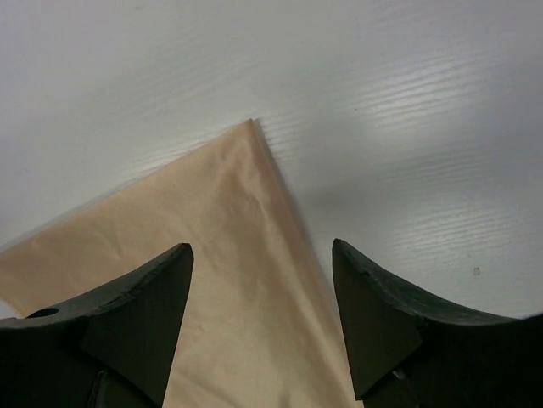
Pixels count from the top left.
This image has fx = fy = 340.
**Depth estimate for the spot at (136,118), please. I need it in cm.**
23.0 cm

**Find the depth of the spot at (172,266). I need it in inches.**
4.7 in

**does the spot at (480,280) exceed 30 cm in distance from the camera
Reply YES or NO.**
NO

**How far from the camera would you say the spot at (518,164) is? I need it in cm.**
18.8 cm

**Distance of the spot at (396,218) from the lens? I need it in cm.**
20.9 cm

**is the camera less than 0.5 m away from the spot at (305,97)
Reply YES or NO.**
YES

